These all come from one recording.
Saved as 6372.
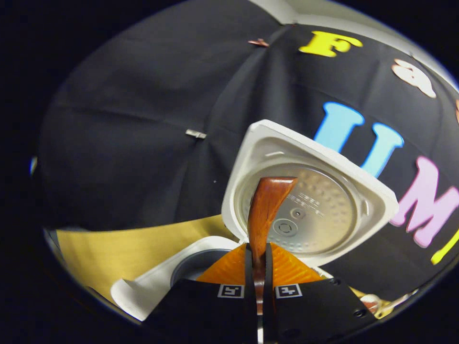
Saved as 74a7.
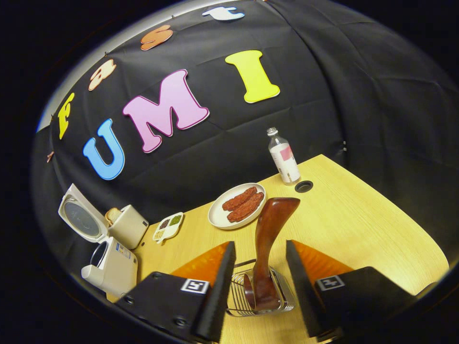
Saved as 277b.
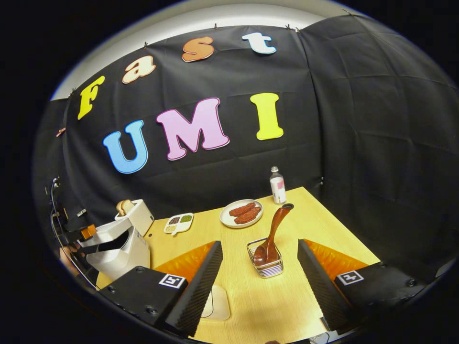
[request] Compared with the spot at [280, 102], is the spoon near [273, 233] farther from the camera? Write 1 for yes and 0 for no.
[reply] 0
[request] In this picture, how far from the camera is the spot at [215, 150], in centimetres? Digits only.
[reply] 81.3
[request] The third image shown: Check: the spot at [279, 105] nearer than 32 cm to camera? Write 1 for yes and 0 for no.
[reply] 0
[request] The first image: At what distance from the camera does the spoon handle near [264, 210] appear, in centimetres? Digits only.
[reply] 10.4
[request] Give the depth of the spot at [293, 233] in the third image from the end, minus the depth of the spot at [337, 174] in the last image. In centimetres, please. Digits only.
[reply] -55.4
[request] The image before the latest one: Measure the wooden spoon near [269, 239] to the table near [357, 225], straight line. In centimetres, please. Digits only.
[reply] 20.5
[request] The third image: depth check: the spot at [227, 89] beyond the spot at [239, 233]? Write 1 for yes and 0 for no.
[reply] 1
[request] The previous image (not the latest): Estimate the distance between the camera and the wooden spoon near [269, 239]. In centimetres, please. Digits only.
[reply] 12.6
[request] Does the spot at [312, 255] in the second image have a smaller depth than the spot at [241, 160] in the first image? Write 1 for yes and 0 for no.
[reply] 1
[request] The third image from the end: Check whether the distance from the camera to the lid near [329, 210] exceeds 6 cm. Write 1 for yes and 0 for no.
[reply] 1
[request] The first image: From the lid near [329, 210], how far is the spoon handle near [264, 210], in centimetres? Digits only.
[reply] 10.1
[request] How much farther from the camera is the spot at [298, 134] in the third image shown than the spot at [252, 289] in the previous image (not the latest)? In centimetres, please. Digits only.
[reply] 68.6
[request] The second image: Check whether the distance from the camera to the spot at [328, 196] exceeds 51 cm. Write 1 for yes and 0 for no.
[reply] 0
